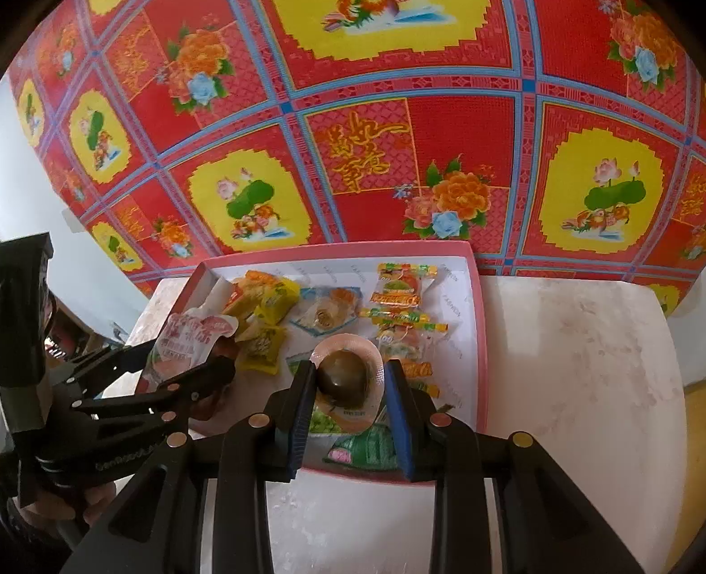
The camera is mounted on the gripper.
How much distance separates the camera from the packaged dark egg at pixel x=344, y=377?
11.3 cm
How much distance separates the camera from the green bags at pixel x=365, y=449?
12.6 cm
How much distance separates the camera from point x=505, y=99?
11.2 cm
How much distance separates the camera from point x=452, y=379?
16.8 cm
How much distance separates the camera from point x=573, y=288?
18.3 cm
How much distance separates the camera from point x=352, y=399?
11.3 cm
